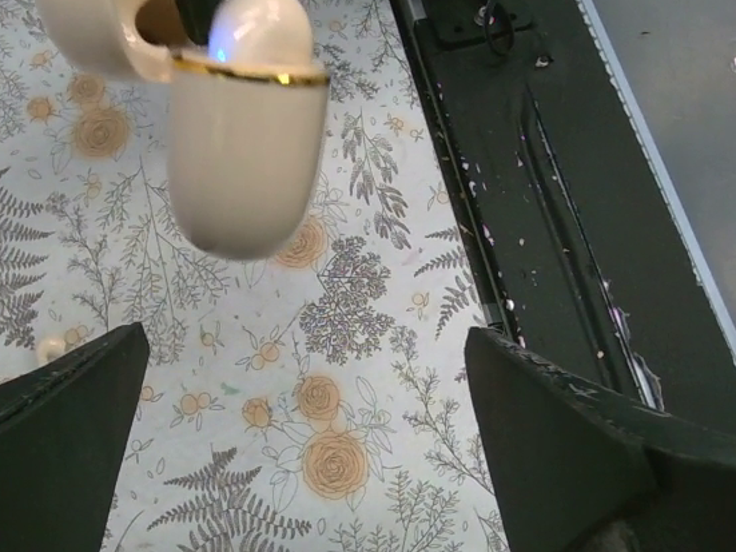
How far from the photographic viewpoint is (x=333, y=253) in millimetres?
387

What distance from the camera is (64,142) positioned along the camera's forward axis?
1.334 ft

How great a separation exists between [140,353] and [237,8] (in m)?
0.097

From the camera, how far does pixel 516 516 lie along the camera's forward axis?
117 millimetres

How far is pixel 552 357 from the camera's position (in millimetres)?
370

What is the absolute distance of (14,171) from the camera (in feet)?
1.311

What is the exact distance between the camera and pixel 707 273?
0.385 metres

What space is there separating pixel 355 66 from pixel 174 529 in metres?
0.340

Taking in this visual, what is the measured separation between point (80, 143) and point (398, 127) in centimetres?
23.5

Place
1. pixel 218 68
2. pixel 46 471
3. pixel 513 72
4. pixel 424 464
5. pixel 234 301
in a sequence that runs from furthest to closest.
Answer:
pixel 513 72, pixel 234 301, pixel 424 464, pixel 46 471, pixel 218 68

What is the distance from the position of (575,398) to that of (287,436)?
281 millimetres

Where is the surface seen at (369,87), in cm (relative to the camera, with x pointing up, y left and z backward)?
(13.8, 0.0, -42.1)

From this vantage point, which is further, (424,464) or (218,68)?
(424,464)

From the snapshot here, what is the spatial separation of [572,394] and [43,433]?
88 millimetres

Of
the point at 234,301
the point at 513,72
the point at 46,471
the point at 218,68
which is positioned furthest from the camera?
the point at 513,72

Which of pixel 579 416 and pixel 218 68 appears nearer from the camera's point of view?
pixel 218 68

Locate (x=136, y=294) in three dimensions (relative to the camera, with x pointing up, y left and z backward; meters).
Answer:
(-0.013, 0.158, -0.377)

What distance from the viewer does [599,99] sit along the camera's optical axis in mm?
415

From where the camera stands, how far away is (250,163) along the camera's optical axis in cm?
7.4

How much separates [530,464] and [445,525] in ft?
0.855

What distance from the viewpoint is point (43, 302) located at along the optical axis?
37.4 centimetres

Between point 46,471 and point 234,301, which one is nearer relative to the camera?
point 46,471

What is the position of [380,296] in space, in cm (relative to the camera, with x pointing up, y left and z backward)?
(-1.3, -0.7, -38.0)
